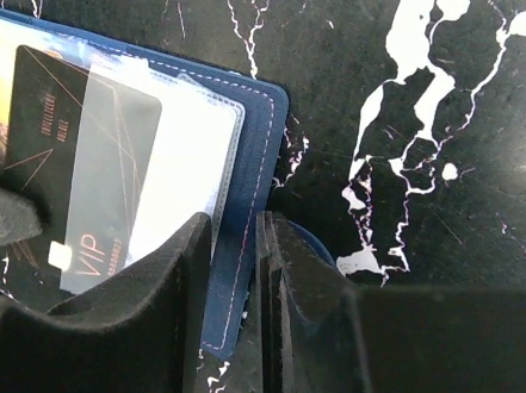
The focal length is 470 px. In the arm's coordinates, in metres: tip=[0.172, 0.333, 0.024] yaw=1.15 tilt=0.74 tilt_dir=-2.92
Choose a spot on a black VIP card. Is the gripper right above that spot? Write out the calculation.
Black VIP card: at (81, 128)
Going straight down, the gripper lands at: (242, 213)
Error right in the picture ≈ -0.059 m
Error up in the picture ≈ 0.024 m
Picture right, in the arm's axes = (cos(yaw), sin(yaw)) = (cos(1.15), sin(1.15)) = (0.408, 0.913)
Picture up, in the arm's axes = (-sin(yaw), cos(yaw)) = (-0.913, 0.408)
Move = error right × picture right + error up × picture up = -0.059 × (0.408, 0.913) + 0.024 × (-0.913, 0.408) = (-0.046, -0.044) m
Goal = tip + move = (0.172, 0.333) + (-0.046, -0.044) = (0.126, 0.289) m
Distance to move = √((-0.046)² + (-0.044)²) = 0.064 m
Lined up (within 0.02 m)? 0.064 ≥ 0.02, so no
